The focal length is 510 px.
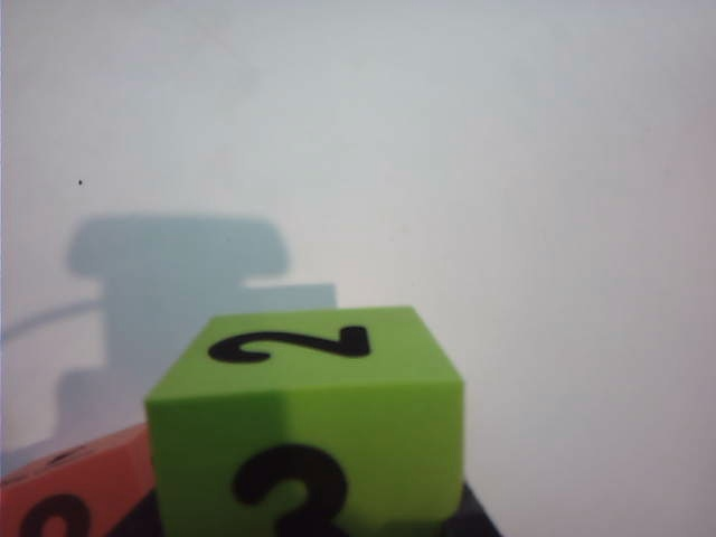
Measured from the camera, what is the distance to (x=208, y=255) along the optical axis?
0.715ft

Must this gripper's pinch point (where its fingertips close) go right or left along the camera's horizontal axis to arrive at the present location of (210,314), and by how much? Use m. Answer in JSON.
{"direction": "left", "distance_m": 0.057}

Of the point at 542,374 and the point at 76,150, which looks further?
the point at 542,374

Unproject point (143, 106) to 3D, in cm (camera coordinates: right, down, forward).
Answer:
(-9.6, -7.0, 22.0)

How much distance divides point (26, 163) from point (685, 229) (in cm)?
31.0

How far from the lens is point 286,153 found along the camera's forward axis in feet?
0.752

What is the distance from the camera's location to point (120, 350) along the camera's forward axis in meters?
0.207

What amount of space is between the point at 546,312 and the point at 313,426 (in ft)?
0.620

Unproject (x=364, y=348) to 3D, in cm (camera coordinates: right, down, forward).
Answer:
(-0.1, 1.5, 10.0)

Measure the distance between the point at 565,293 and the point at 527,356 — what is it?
3.7 cm

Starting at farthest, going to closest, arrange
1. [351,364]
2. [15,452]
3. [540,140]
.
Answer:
[540,140] → [15,452] → [351,364]

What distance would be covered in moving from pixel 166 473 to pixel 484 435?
18.0cm

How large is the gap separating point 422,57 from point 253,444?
0.216 meters

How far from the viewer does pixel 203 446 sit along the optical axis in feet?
0.263

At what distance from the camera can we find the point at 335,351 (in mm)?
98

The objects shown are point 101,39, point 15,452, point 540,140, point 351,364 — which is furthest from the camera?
point 540,140

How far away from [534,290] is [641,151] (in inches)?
3.79

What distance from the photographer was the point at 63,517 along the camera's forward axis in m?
0.153

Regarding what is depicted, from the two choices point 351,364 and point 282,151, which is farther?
point 282,151

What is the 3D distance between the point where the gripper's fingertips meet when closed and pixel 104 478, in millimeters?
98

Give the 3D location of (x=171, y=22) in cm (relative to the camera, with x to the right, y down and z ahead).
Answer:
(-8.7, -10.9, 22.6)

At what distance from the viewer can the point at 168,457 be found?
0.260 ft

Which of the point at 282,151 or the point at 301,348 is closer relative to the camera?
the point at 301,348

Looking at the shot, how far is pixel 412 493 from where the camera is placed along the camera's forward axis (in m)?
0.084

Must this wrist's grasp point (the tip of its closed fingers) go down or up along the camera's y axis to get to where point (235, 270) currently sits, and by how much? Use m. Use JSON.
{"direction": "up", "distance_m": 0.038}

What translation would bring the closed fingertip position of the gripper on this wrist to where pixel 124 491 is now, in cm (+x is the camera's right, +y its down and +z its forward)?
(-6.5, 3.0, 6.2)

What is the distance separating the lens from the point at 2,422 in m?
0.196
